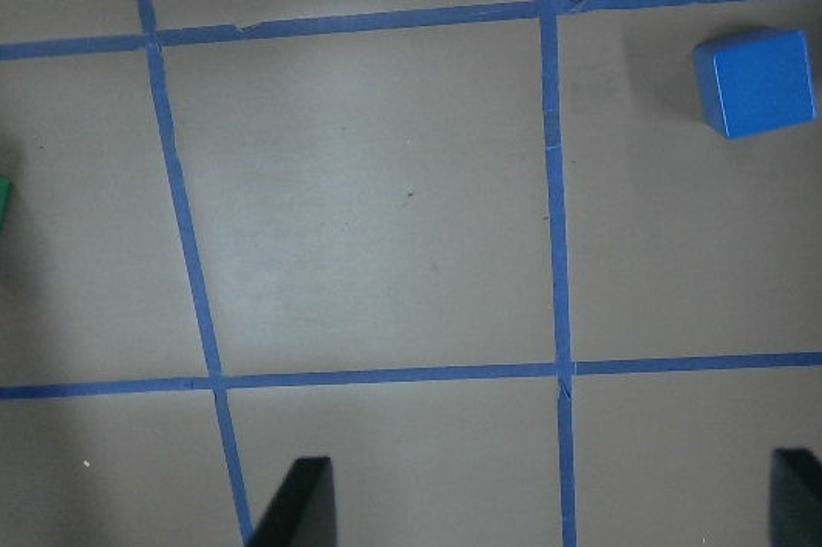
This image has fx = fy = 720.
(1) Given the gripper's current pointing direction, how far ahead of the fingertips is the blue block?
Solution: Looks like 236 mm.
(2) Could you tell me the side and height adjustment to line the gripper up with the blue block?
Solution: Translate 125 mm to the right and 107 mm up.
